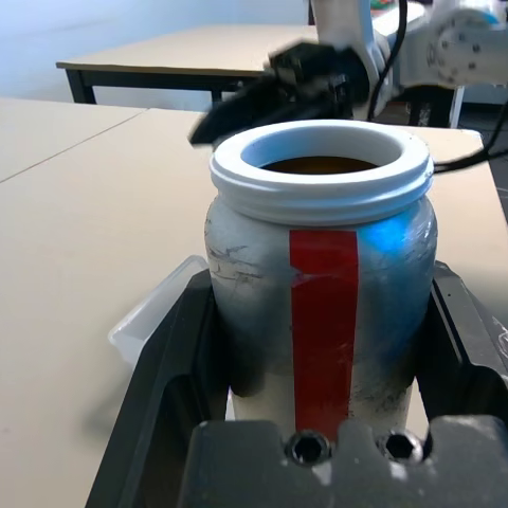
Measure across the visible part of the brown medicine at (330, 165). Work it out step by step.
Physical size ≈ 2.6 cm
Endpoints: (266, 165), (376, 165)
Size in pixels = 376 − 266 = 110 px
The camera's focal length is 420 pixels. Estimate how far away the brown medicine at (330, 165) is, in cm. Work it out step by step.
Depth = focal length × physical size / size in pixels = 420 × 2.6 / 110 = 9.9 cm
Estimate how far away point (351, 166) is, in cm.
10.2
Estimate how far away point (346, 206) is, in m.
0.072
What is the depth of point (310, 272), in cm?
7.4
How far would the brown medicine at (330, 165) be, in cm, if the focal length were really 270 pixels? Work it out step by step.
Depth = focal length × physical size / size in pixels = 270 × 2.6 / 110 = 6.4 cm
